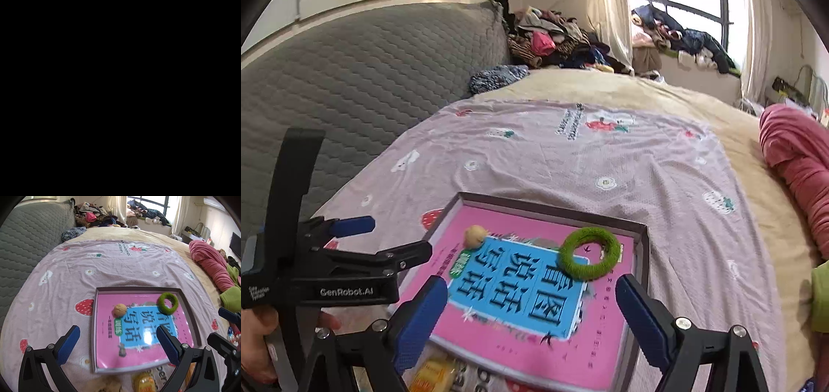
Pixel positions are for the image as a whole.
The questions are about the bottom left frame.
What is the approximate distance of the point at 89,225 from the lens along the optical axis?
1064mm

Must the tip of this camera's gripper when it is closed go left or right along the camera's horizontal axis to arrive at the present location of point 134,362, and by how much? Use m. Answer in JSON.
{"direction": "right", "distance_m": 0.037}

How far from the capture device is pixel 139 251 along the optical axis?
0.493m

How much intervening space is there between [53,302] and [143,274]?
350mm

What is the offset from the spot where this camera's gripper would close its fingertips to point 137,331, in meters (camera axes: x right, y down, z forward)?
(0.046, 0.049, 0.098)

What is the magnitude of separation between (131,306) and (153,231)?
2737 mm

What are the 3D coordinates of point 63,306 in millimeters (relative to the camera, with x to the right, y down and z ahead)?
(-171, 20, 252)

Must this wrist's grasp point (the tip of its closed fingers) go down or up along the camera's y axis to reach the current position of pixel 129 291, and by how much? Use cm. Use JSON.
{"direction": "up", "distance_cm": 5.9}

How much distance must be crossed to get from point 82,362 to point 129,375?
0.116 m

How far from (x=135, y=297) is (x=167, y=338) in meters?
0.215

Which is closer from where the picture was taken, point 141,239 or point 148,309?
point 148,309

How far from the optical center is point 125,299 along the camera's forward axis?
286 millimetres

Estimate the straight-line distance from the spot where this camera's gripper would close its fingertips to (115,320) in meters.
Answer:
0.116

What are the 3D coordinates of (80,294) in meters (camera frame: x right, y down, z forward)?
(-0.125, -0.016, 0.283)

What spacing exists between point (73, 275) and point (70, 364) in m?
0.312

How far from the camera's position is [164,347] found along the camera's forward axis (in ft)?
0.273

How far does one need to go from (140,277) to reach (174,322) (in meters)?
0.203

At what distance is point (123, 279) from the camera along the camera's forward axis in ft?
1.049

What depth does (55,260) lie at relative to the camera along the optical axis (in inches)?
15.46

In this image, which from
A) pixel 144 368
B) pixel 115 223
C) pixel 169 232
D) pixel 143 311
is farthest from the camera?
pixel 169 232

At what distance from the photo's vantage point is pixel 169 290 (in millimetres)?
300

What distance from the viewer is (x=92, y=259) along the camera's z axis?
397 millimetres

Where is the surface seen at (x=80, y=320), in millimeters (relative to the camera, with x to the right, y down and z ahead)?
(-106, 58, 235)

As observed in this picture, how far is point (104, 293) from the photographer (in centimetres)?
28.6

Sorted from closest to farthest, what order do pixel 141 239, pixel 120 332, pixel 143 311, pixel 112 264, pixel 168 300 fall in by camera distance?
pixel 120 332 → pixel 143 311 → pixel 168 300 → pixel 112 264 → pixel 141 239

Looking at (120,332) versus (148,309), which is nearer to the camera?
(120,332)

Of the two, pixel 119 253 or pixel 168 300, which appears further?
pixel 119 253
